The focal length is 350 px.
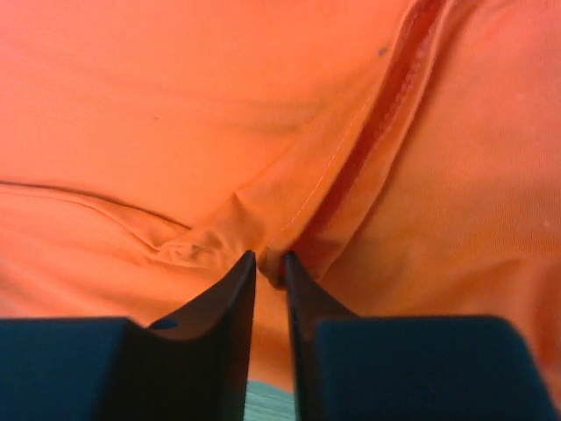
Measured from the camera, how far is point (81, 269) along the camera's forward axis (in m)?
0.230

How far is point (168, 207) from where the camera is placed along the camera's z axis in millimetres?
191

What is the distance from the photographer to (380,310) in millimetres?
161

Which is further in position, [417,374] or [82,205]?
[82,205]

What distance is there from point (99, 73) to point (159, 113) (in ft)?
0.143

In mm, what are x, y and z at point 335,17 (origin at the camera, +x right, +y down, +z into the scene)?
(21, -79, 138)

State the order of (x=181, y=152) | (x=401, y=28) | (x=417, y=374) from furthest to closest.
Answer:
(x=181, y=152) → (x=401, y=28) → (x=417, y=374)

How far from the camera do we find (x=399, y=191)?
14.5cm

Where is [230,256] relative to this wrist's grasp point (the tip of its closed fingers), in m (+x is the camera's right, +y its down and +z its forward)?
(-0.021, 0.003, 0.026)

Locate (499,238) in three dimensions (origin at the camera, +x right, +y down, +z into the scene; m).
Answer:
(0.087, 0.010, 0.137)

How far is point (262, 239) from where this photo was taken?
16.6cm

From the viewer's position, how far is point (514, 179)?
0.428 ft

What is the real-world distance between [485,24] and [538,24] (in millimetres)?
16

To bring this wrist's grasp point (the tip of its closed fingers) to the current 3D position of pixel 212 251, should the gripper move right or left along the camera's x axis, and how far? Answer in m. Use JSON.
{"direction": "left", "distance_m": 0.030}

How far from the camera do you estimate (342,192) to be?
0.488 feet

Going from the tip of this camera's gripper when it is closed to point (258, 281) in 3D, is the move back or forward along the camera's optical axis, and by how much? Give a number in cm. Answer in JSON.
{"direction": "forward", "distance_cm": 3.3}

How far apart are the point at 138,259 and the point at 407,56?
7.03 inches

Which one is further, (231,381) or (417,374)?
(231,381)

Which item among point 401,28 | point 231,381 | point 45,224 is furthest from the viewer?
point 45,224

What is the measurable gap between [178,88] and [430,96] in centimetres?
11.7

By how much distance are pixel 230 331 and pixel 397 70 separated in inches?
4.42

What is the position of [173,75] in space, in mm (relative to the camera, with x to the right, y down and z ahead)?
(-54, -68, 170)

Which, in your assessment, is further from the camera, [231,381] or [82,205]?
[82,205]

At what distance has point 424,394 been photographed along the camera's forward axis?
0.029m

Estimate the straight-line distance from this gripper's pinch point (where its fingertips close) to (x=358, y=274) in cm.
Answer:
4.4

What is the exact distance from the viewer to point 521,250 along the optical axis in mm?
135

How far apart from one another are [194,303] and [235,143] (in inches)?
3.76
